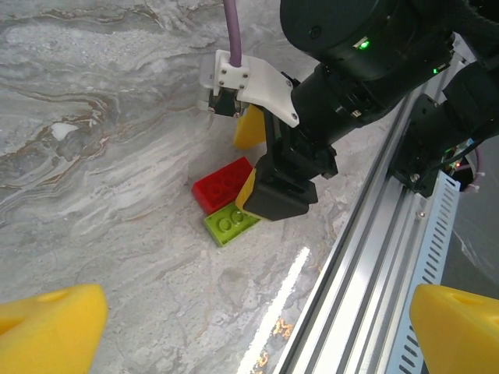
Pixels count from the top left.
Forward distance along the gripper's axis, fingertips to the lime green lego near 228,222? Close to 19 centimeters.
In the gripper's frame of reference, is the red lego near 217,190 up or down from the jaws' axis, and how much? It's 6 centimeters down.
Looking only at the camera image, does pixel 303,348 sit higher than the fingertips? No.
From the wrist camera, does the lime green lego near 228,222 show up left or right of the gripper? Should be left.
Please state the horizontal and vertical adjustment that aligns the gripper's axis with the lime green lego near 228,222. Shift 3 centimeters left and 9 centimeters down.
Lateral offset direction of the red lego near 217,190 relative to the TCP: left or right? That's left.
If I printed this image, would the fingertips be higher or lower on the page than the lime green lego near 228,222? In the image, the fingertips appear lower than the lime green lego near 228,222.
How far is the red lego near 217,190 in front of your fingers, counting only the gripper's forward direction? 20 centimeters along the approach axis.
